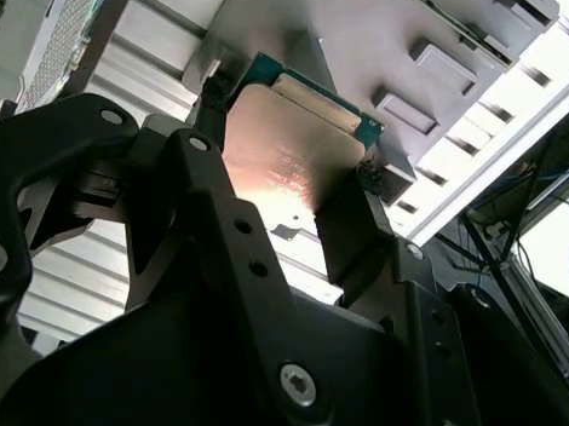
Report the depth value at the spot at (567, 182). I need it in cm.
137.1
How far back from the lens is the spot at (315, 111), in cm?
13.7
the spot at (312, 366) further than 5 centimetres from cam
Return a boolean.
True
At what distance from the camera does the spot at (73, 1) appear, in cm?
22.8
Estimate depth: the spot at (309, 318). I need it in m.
0.085
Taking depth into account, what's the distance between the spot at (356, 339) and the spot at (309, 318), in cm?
1.0
